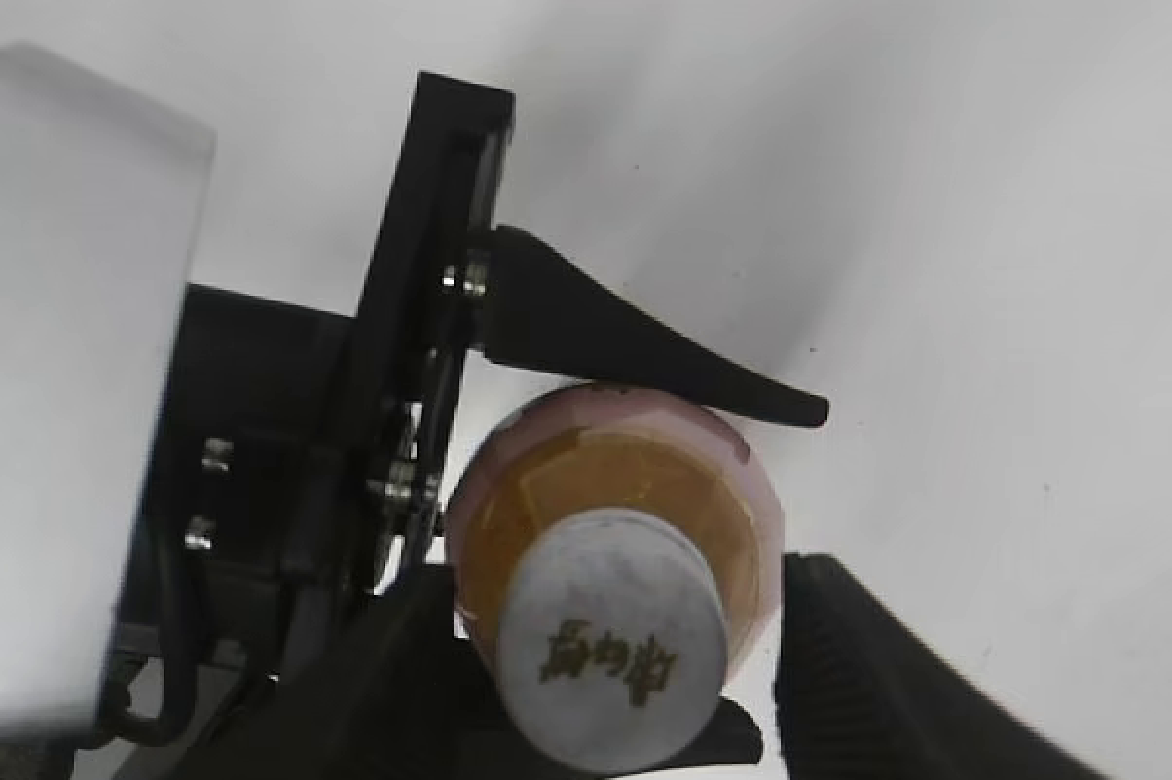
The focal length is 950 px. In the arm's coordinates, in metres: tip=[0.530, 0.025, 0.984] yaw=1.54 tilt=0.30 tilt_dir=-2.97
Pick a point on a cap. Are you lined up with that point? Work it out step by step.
Cap: pixel (610, 637)
Going straight down, the gripper lands at: (618, 631)
Gap right in the picture ≈ -0.001 m
Gap up in the picture ≈ 0.001 m
Picture right, in the arm's axes = (cos(yaw), sin(yaw)) = (cos(1.54), sin(1.54)) = (0.031, 1.000)
Picture up, in the arm's axes = (-sin(yaw), cos(yaw)) = (-1.000, 0.031)
Move = gap right × picture right + gap up × picture up = -0.001 × (0.031, 1.000) + 0.001 × (-1.000, 0.031) = (-0.001, -0.001) m
Target = tip + move = (0.530, 0.025) + (-0.001, -0.001) = (0.529, 0.024) m
Distance to move = √((-0.001)² + (-0.001)²) = 0.001 m
Lined up (within 0.02 m)? 0.001 < 0.02, so yes
